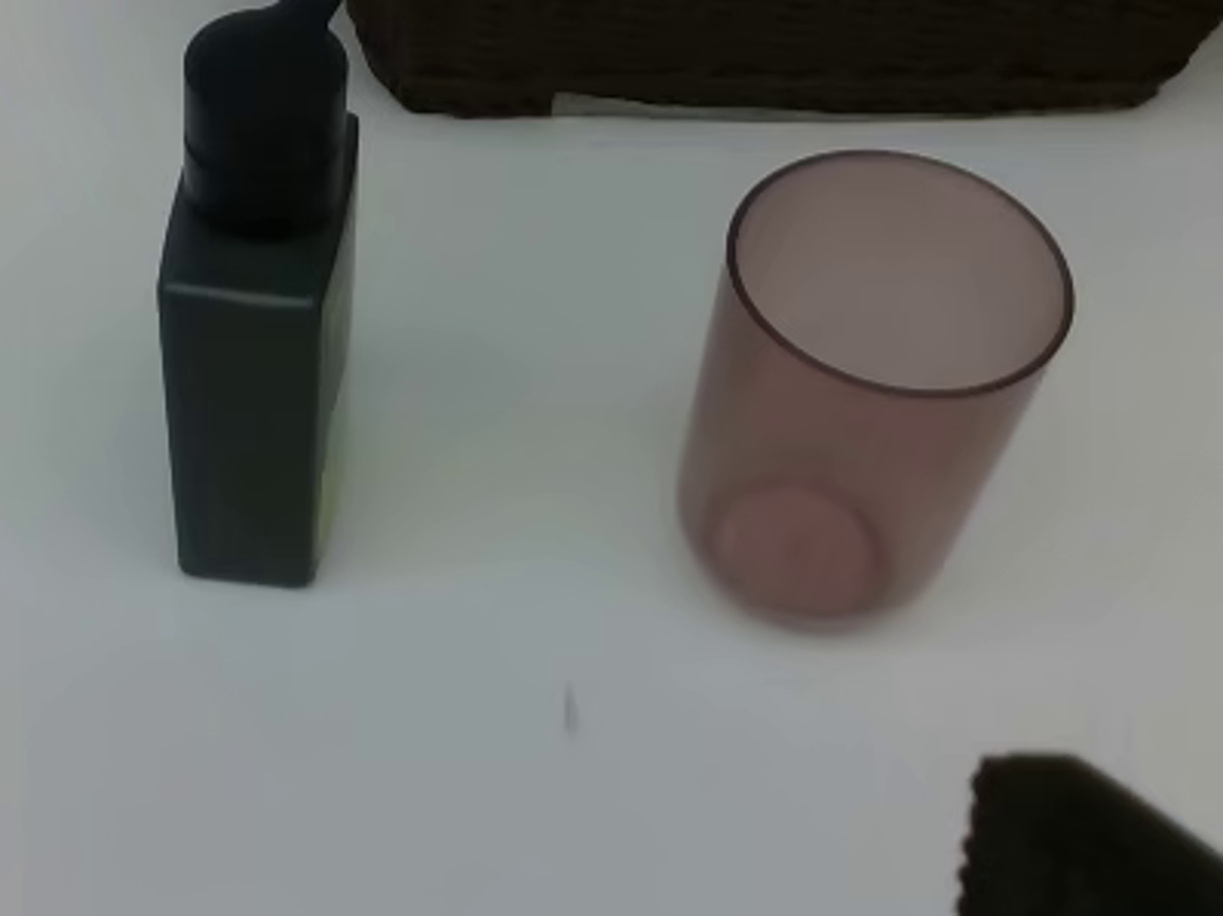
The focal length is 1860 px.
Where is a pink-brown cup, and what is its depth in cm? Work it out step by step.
Location: (896, 301)
Endpoints: (729, 588), (959, 169)
Size in the image = sqrt((959 - 729)**2 + (588 - 169)**2) = 478 px
Real size ~ 10.8 cm
Distance from the camera = focal length * real size / size in the image = 1860 * 10.8 / 478 = 42.0 cm
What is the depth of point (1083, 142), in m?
0.547
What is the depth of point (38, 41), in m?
0.568
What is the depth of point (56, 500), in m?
0.457
